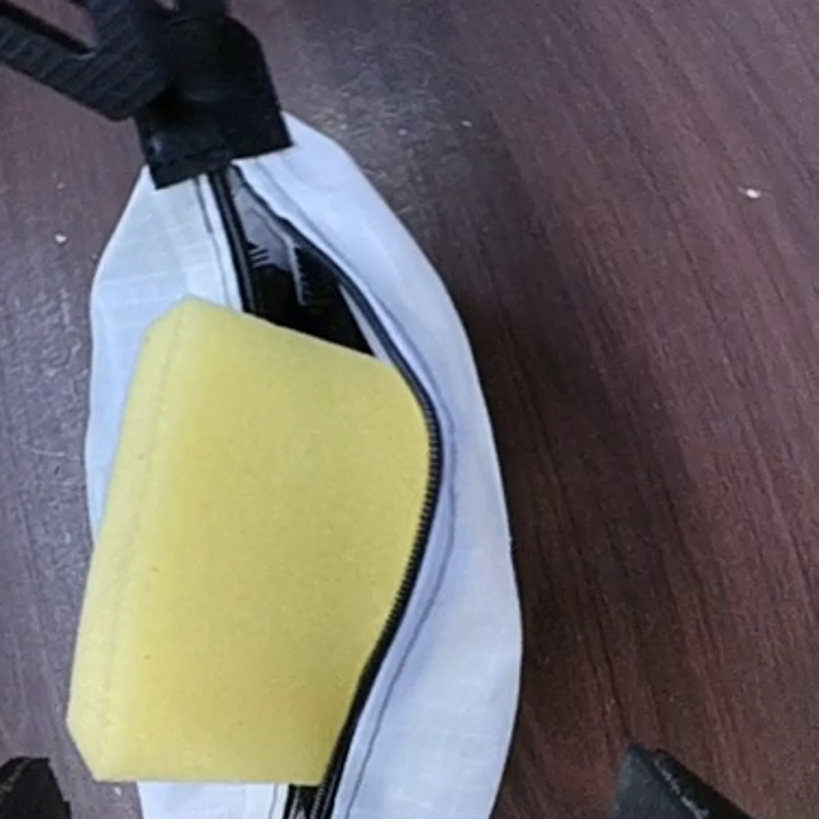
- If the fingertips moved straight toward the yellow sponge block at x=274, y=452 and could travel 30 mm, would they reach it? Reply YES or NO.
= NO.
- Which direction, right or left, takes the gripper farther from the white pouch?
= left
